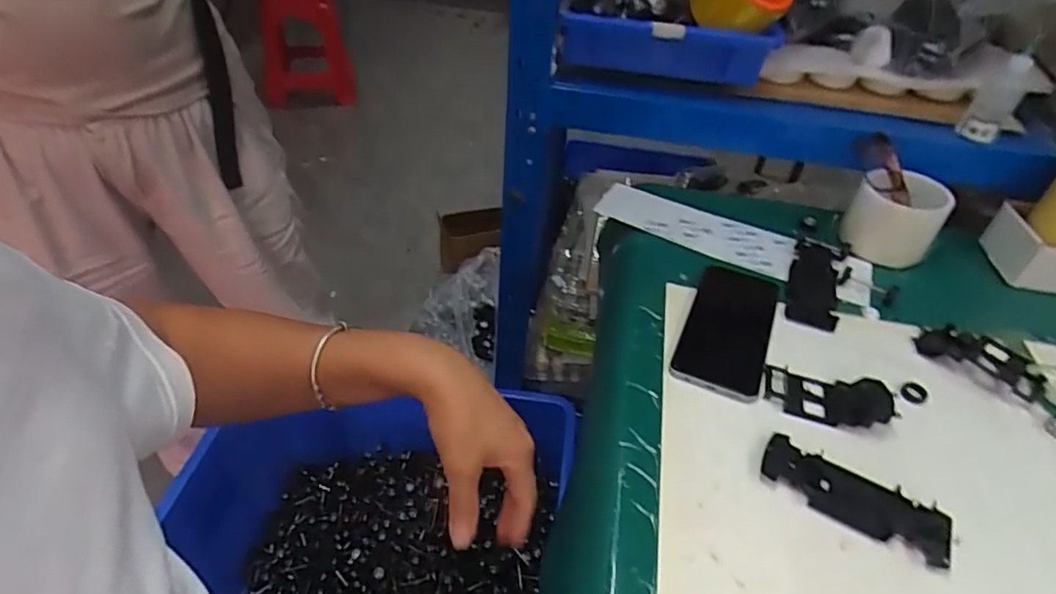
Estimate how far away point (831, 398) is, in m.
0.47
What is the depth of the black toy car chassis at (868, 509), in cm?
41.6
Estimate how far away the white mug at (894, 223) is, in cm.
63.0
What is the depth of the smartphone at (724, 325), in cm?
54.2
